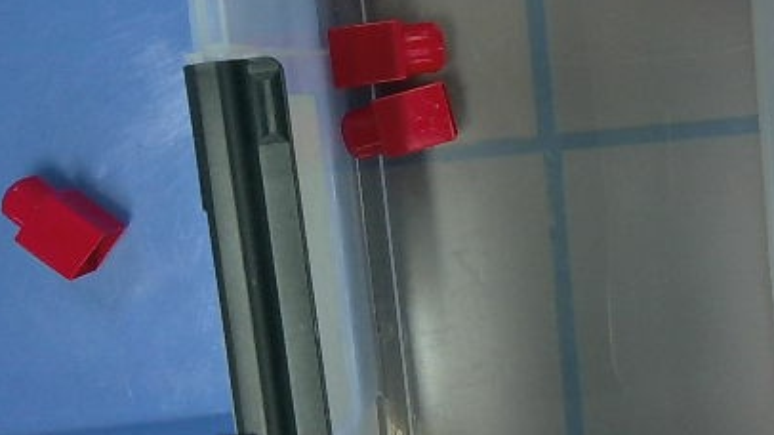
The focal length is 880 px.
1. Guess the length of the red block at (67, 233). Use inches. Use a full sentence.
A ruler laid along the red block at (67, 233) would read about 2.3 inches.
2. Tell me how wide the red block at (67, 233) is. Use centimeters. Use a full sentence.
To grasp the red block at (67, 233), the gripper must open about 3.9 centimeters.
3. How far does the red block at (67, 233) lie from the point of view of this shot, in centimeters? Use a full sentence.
The distance from the camera to the red block at (67, 233) is 46.0 centimeters.
